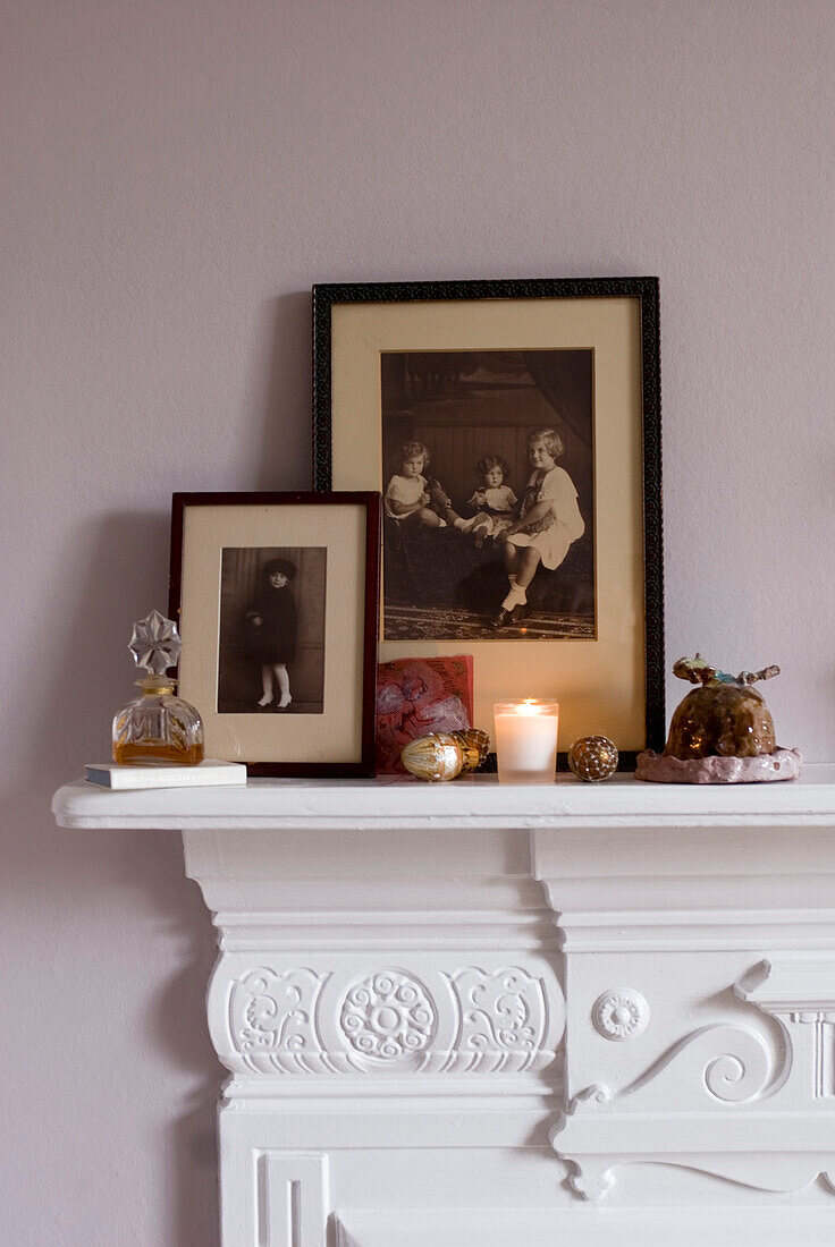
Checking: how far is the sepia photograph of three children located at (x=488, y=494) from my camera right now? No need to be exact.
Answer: about 176 cm
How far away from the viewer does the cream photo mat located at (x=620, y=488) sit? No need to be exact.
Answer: about 175 cm
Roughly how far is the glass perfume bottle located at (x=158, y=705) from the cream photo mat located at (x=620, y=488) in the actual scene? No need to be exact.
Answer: about 55 cm
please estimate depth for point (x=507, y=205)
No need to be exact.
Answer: about 178 cm
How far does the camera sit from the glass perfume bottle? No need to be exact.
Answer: about 162 cm
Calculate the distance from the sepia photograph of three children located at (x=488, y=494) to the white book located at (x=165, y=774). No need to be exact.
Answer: about 47 cm
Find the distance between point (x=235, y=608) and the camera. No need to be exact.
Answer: about 172 cm
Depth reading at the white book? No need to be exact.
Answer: about 159 cm
